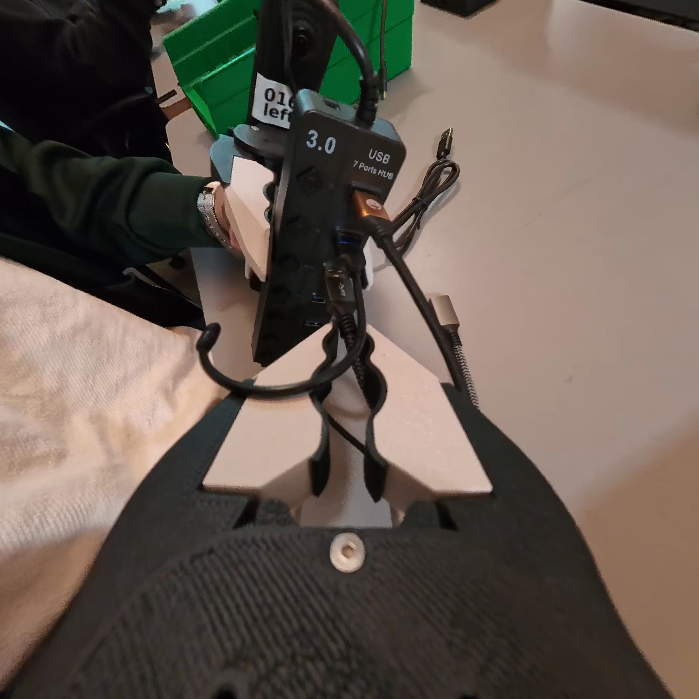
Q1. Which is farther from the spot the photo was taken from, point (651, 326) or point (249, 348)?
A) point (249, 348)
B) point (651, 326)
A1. A)

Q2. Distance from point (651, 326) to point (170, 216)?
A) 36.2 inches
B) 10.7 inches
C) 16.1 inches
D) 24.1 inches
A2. C)

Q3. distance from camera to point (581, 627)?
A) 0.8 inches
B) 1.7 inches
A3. B)

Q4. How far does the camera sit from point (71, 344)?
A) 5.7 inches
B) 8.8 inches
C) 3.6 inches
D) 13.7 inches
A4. B)

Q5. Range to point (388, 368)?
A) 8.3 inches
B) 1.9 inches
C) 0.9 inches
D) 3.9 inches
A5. D)

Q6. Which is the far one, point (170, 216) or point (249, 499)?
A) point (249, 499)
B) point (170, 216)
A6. B)

